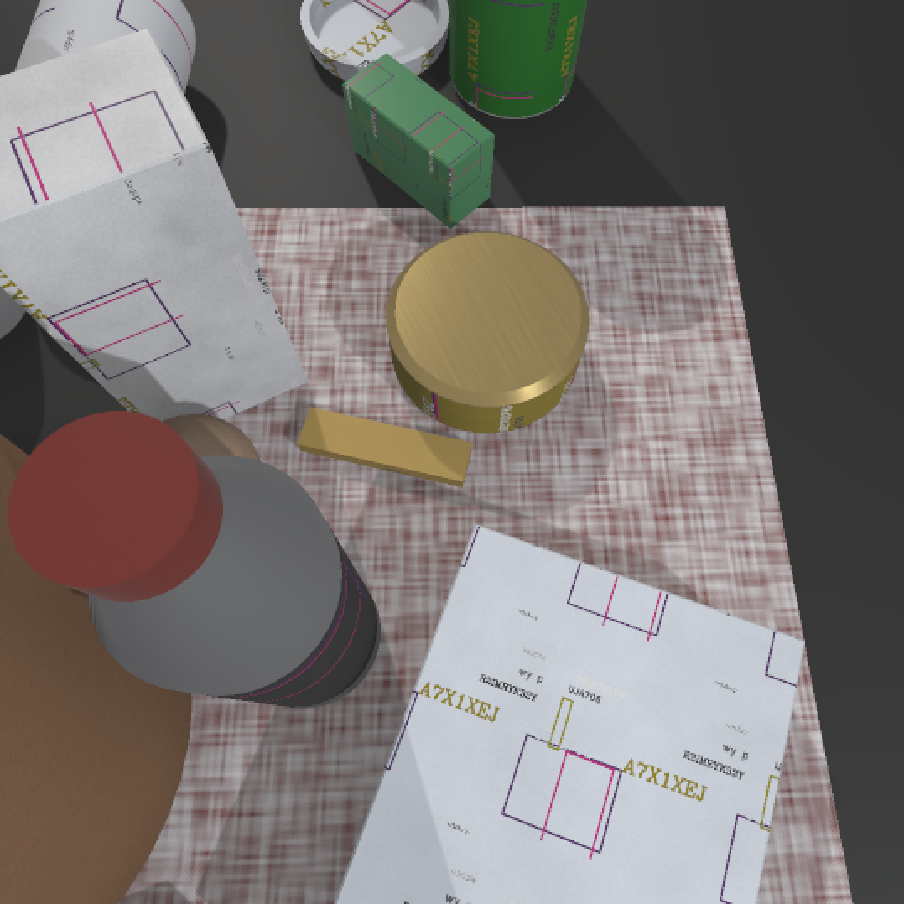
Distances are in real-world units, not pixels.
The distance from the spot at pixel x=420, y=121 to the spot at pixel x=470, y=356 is 12 centimeters.
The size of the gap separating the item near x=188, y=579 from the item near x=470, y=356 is 7 centimeters.
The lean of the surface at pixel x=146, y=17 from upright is 41 deg.
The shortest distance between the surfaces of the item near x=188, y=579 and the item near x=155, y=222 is 7 centimeters.
